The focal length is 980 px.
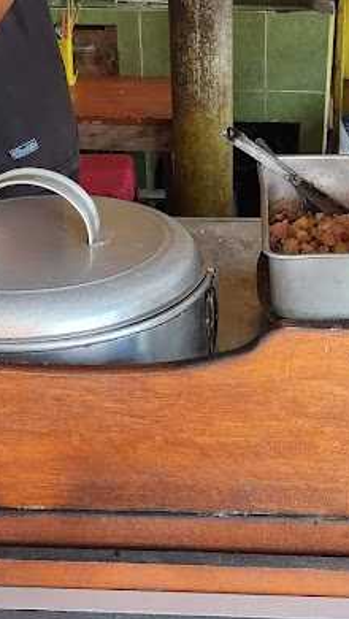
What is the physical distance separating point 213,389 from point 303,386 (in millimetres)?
100

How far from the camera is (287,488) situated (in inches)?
44.7

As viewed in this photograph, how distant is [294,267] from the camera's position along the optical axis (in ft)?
3.57

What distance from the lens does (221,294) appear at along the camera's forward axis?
4.90 ft

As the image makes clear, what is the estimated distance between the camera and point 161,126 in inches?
162

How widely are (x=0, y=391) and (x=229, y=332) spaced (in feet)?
1.26

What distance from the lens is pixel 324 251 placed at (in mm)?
1205

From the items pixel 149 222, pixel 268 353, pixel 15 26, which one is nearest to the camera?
pixel 268 353

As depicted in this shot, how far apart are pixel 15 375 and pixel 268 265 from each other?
12.3 inches

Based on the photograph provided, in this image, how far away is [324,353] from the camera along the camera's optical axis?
1.05 m

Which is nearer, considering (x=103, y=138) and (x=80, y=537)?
(x=80, y=537)

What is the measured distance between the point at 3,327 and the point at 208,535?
0.35m

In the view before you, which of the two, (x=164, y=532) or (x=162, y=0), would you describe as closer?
(x=164, y=532)

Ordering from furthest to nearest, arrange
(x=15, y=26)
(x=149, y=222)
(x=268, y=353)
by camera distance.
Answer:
1. (x=15, y=26)
2. (x=149, y=222)
3. (x=268, y=353)

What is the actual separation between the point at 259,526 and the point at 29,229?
0.47m

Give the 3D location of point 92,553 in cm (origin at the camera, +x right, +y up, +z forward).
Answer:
(-10, -29, 117)

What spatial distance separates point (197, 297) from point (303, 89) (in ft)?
11.9

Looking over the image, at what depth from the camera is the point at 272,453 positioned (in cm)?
111

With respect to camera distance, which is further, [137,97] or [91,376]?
[137,97]

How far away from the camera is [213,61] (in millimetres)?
3468

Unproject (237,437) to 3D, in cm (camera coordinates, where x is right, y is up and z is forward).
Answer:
(7, -14, 110)

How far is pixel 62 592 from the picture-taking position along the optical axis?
114cm

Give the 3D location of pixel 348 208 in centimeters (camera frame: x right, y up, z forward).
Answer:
(24, 14, 136)
